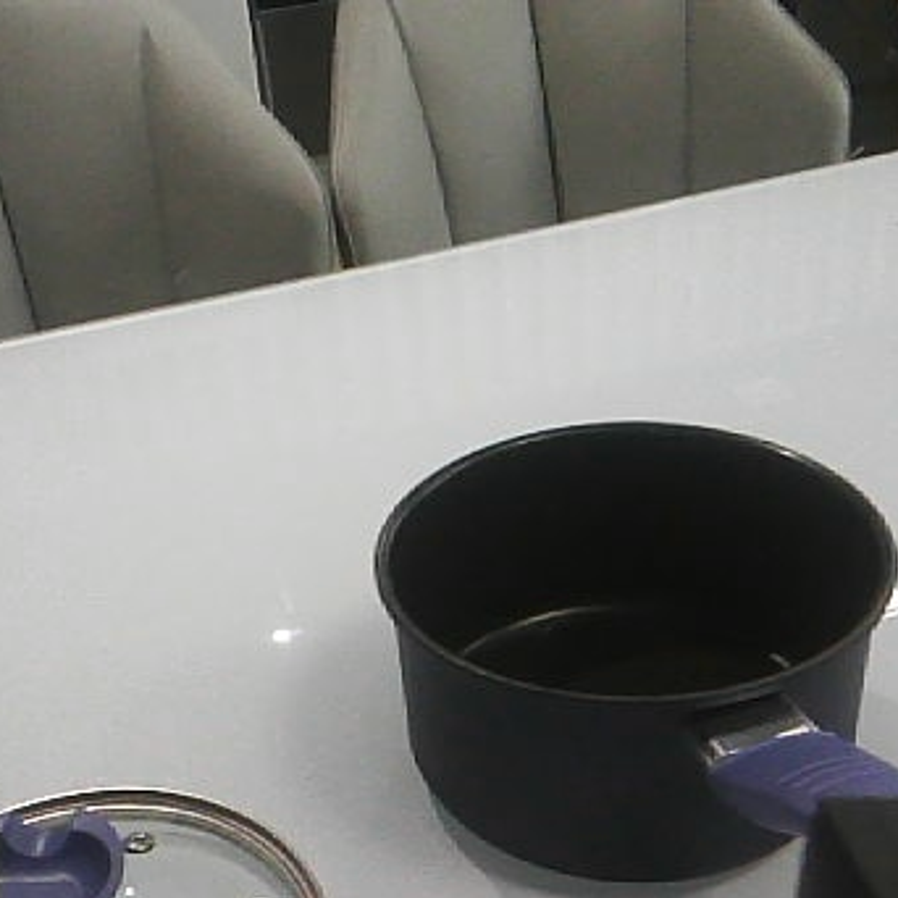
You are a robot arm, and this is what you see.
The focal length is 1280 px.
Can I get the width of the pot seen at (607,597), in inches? approx. 6 in
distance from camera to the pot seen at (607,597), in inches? approx. 21 in
